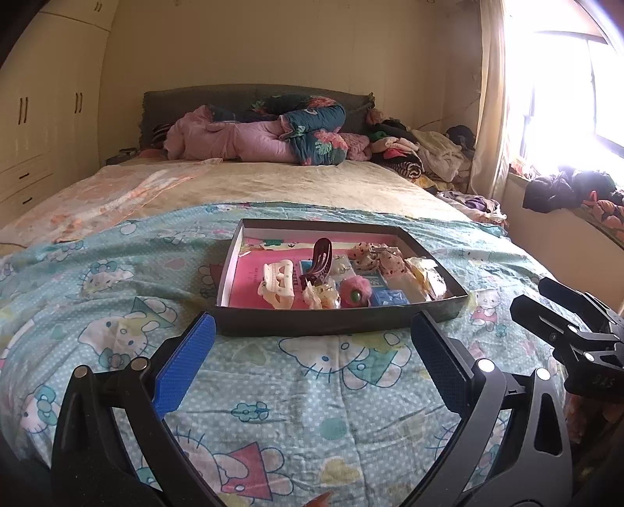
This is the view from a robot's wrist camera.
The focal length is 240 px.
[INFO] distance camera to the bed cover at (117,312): 20.5 cm
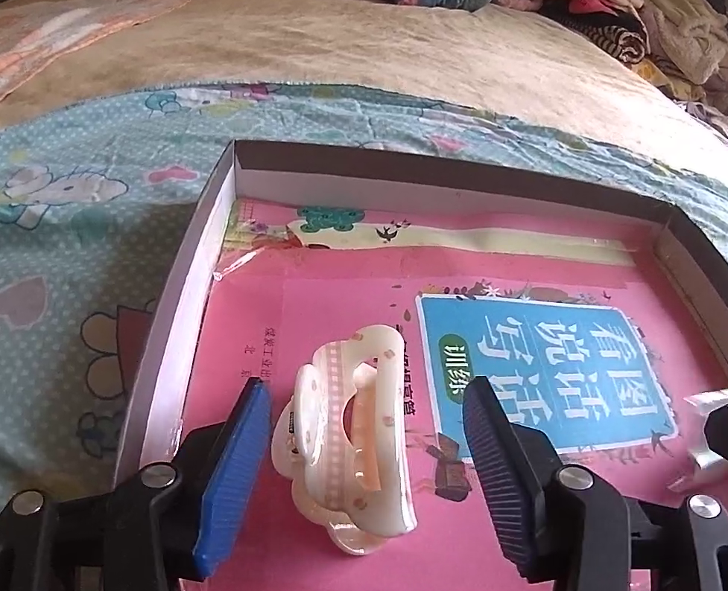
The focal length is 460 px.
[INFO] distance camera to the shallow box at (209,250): 19.7 cm
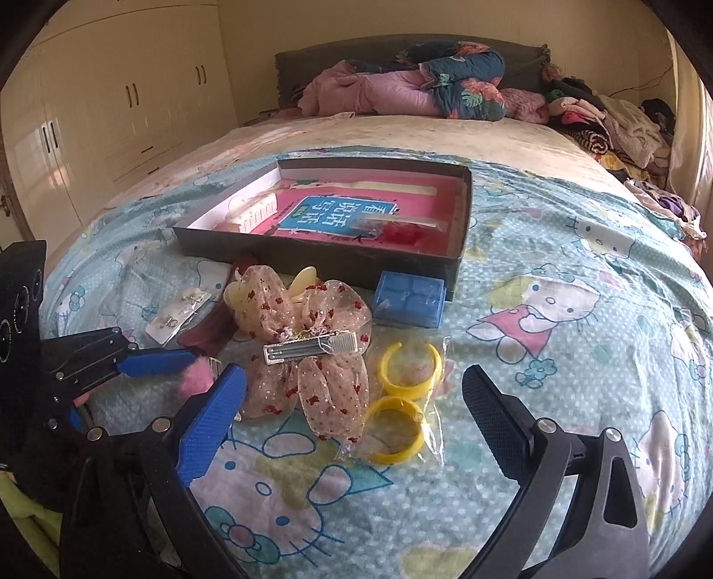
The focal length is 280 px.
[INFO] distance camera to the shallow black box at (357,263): 18.9 cm
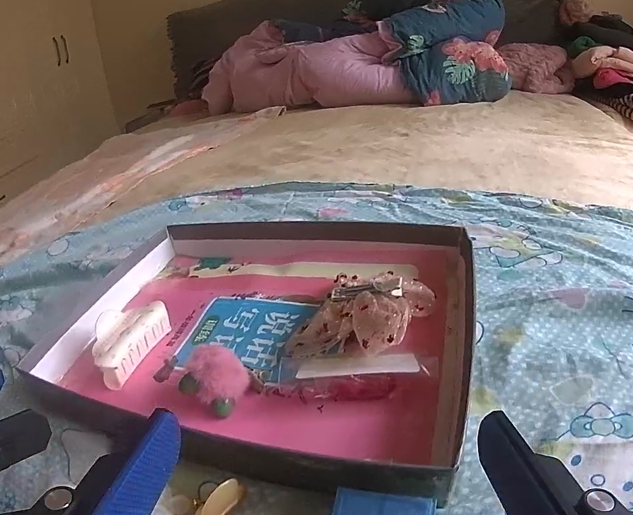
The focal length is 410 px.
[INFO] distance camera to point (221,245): 40.0 cm
